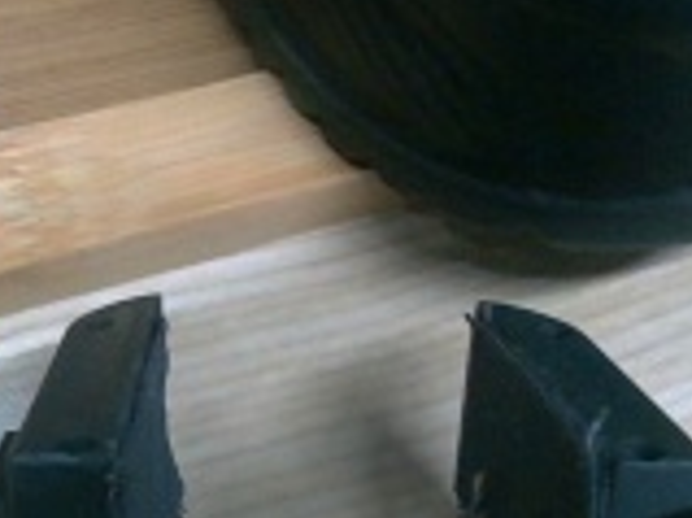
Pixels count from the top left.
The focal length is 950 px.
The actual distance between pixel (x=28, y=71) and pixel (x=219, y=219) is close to 3.6 centimetres.
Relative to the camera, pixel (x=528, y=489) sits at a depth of 8.1 centimetres.
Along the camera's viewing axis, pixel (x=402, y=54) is 10.8 centimetres out.
